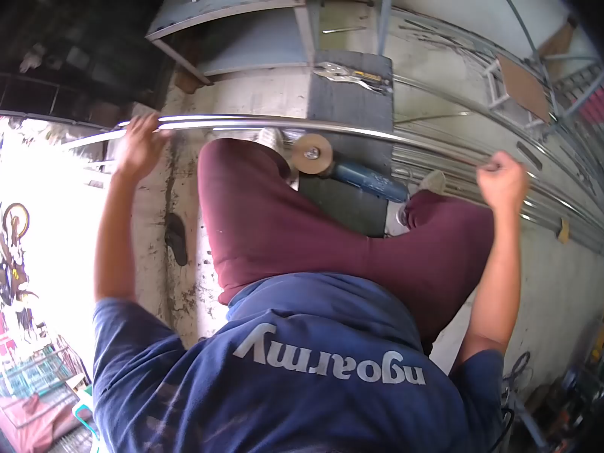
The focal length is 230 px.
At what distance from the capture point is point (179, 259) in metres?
1.157

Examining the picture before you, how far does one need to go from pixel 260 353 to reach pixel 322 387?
0.264ft

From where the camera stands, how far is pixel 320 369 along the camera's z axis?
234 mm

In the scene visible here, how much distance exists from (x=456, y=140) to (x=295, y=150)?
2.684 ft

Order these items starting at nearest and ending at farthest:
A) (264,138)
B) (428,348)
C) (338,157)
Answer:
(428,348), (338,157), (264,138)

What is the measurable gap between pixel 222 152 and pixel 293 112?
670 mm

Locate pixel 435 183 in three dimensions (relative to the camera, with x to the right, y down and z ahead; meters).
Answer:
(0.591, -0.191, 0.897)

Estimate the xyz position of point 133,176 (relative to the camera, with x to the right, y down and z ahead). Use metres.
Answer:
(-0.311, -0.095, 0.343)

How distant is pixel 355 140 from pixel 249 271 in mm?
441

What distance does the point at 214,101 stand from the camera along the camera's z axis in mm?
1051

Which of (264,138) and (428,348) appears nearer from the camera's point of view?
(428,348)

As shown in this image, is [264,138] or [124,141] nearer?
[124,141]

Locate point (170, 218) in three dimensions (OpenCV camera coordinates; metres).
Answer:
(-0.723, -0.050, 1.135)

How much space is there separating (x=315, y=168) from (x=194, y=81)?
991 mm

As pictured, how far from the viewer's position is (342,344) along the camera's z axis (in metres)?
0.260

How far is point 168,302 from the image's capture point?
46.29 inches

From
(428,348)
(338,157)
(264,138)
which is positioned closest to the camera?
(428,348)

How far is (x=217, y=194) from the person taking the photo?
17.83 inches

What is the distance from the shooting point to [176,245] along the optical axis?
3.730 feet

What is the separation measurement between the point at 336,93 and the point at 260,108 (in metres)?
0.556

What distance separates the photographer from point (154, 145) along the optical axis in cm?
36.6

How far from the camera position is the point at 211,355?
0.711 ft

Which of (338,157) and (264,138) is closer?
(338,157)
